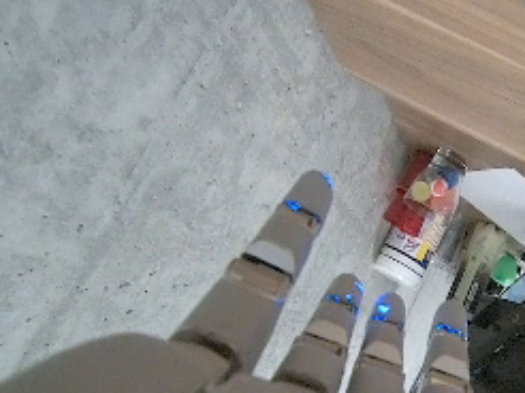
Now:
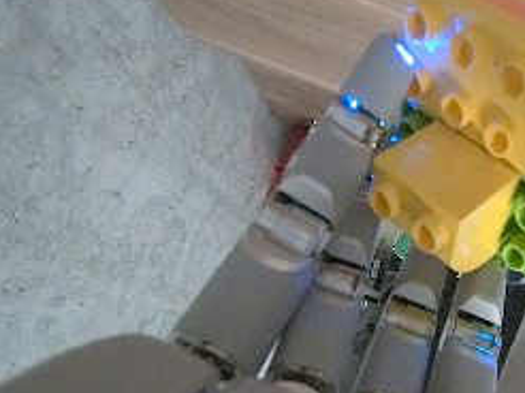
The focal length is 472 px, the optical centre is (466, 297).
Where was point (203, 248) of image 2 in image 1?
[325, 256]
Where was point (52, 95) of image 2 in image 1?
[234, 124]
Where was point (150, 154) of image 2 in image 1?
[298, 174]
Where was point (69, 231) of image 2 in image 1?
[227, 238]
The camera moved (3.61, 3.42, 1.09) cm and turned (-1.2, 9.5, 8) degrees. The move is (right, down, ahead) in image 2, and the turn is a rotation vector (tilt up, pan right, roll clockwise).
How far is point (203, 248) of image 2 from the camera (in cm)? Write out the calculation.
Match in image 1: (325, 256)
Lens distortion: small
Corrected for the turn = (325, 256) rotated by (1.2, -9.5, -8) degrees = (229, 270)
Shift in x = 229 - 203 = 26 px
Pixels from centre = 229 - 466 = -237 px
Depth = (focal length × move right - pixels from centre × move ahead) / shift = (472 × 3.61 - (-237) × 1.09) / 26 = (1703.92 - (-258.33)) / 26 = 1962.25 / 26 = 75.5 cm
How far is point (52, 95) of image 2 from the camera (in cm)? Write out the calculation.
Match in image 1: (234, 124)
Lens distortion: small, but non-square pixels can throw off triangulation
Estimated depth ≈ 43.1 cm
